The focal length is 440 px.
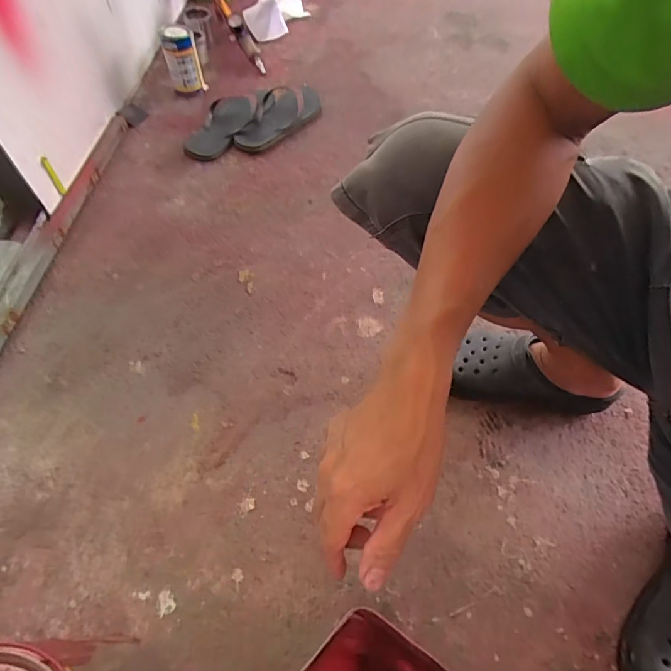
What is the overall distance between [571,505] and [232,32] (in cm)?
125.9

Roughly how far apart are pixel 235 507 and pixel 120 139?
2.715ft

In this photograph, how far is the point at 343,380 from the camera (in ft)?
2.234

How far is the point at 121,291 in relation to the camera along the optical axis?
0.768 metres

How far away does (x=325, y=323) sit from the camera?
2.416ft

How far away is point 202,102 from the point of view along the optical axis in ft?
3.361

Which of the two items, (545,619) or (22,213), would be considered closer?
(545,619)

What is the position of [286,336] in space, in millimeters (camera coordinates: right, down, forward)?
(-79, 2, 723)

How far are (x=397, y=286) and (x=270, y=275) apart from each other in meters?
0.224

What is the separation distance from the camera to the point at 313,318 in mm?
743

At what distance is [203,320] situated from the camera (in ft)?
2.409

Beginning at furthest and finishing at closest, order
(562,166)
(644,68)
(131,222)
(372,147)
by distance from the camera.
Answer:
(131,222) → (372,147) → (562,166) → (644,68)

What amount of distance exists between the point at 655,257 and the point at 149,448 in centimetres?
62.9

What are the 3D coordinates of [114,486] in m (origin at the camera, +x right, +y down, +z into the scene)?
(-0.295, 0.202, 0.594)

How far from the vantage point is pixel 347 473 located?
30.2 centimetres

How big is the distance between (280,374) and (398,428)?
40.6cm

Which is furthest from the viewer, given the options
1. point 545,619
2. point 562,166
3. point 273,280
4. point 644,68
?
point 273,280

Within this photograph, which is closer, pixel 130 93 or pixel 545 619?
pixel 545 619

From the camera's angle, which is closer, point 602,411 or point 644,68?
point 644,68

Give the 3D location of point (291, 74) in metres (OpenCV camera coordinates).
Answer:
(-0.110, -0.648, 1.104)

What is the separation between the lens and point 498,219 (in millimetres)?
301

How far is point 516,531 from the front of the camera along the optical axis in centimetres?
57.0

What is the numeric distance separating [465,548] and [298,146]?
82.2cm
